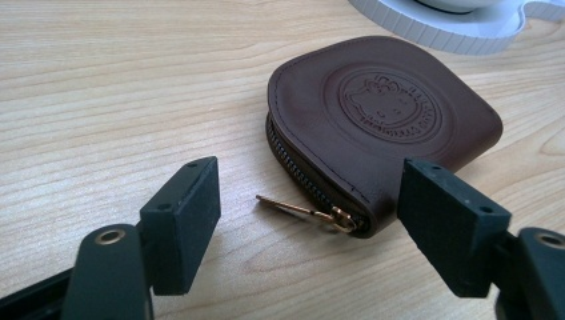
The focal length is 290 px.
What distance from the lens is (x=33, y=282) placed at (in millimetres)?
94

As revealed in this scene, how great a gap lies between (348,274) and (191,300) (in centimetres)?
5.9

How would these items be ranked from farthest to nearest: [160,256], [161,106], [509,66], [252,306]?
[509,66], [161,106], [252,306], [160,256]

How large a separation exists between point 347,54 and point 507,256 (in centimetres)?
11.8

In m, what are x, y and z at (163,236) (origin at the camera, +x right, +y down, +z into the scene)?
(-0.027, 0.017, 0.065)

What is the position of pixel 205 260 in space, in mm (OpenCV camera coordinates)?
(-29, 37, 107)

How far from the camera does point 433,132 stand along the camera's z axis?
12.9 cm

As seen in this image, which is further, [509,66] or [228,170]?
[509,66]

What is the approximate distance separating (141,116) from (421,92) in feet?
0.451

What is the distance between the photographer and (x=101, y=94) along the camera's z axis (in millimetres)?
142

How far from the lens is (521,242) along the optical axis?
60mm

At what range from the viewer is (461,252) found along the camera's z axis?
7.0 centimetres

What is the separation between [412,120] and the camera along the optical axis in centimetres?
13.1

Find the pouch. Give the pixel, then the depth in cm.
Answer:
(379, 123), 12.7 cm

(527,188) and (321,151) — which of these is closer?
(321,151)

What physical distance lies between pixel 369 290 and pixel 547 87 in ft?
0.745

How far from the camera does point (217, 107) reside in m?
0.151

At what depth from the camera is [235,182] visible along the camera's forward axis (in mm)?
128
